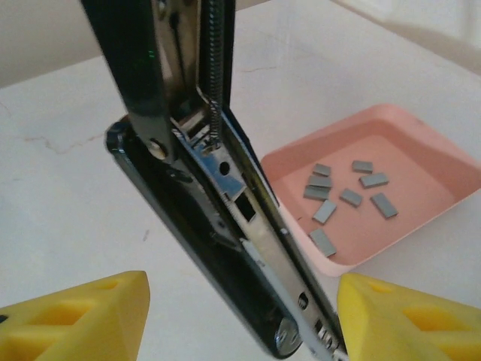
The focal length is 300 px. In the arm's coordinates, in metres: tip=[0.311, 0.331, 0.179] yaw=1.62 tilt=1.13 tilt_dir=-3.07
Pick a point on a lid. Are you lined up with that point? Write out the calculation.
Lid: pixel (127, 59)
Going straight down, the gripper lands at: (244, 304)
Gap right in the image ≈ -0.020 m
Gap up in the image ≈ 0.021 m
Image right, in the arm's axes = (cos(yaw), sin(yaw)) = (cos(1.62), sin(1.62)) = (-0.049, 0.999)
Image up, in the arm's axes = (-sin(yaw), cos(yaw)) = (-0.999, -0.049)
Move = gap right * image right + gap up * image up = -0.020 * (-0.049, 0.999) + 0.021 * (-0.999, -0.049) = (-0.020, -0.021) m
New position = tip + move = (0.311, 0.331) + (-0.020, -0.021) = (0.291, 0.310) m
Distance to move = sqrt((-0.020)^2 + (-0.021)^2) = 0.029 m
Lined up (within 0.02 m)? 0.029 >= 0.02, so no
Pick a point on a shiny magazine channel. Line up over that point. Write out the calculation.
Shiny magazine channel: pixel (255, 226)
Going straight down, the gripper lands at: (244, 304)
Gap right in the image ≈ 0.005 m
Gap up in the image ≈ 0.016 m
Image right, in the arm's axes = (cos(yaw), sin(yaw)) = (cos(1.62), sin(1.62)) = (-0.049, 0.999)
Image up, in the arm's axes = (-sin(yaw), cos(yaw)) = (-0.999, -0.049)
Move = gap right * image right + gap up * image up = 0.005 * (-0.049, 0.999) + 0.016 * (-0.999, -0.049) = (-0.016, 0.004) m
New position = tip + move = (0.311, 0.331) + (-0.016, 0.004) = (0.295, 0.335) m
Distance to move = sqrt((-0.016)^2 + 0.004^2) = 0.016 m
Lined up already (within 0.02 m)? 0.016 < 0.02, so yes
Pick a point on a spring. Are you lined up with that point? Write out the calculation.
Spring: pixel (213, 68)
Going straight down, the gripper lands at: (244, 304)
Gap right in the image ≈ -0.004 m
Gap up in the image ≈ 0.031 m
Image right, in the arm's axes = (cos(yaw), sin(yaw)) = (cos(1.62), sin(1.62)) = (-0.049, 0.999)
Image up, in the arm's axes = (-sin(yaw), cos(yaw)) = (-0.999, -0.049)
Move = gap right * image right + gap up * image up = -0.004 * (-0.049, 0.999) + 0.031 * (-0.999, -0.049) = (-0.031, -0.006) m
New position = tip + move = (0.311, 0.331) + (-0.031, -0.006) = (0.280, 0.325) m
Distance to move = sqrt((-0.031)^2 + (-0.006)^2) = 0.032 m
Lined up (within 0.02 m)? 0.032 >= 0.02, so no
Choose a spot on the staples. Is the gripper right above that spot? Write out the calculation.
Staples: pixel (349, 196)
Going straight down, the gripper lands at: (244, 304)
Gap right in the image ≈ 0.102 m
Gap up in the image ≈ 0.140 m
Image right, in the arm's axes = (cos(yaw), sin(yaw)) = (cos(1.62), sin(1.62)) = (-0.049, 0.999)
Image up, in the arm's axes = (-sin(yaw), cos(yaw)) = (-0.999, -0.049)
Move = gap right * image right + gap up * image up = 0.102 * (-0.049, 0.999) + 0.140 * (-0.999, -0.049) = (-0.145, 0.095) m
New position = tip + move = (0.311, 0.331) + (-0.145, 0.095) = (0.166, 0.426) m
Distance to move = sqrt((-0.145)^2 + 0.095^2) = 0.173 m
Lined up (within 0.02 m)? 0.173 >= 0.02, so no
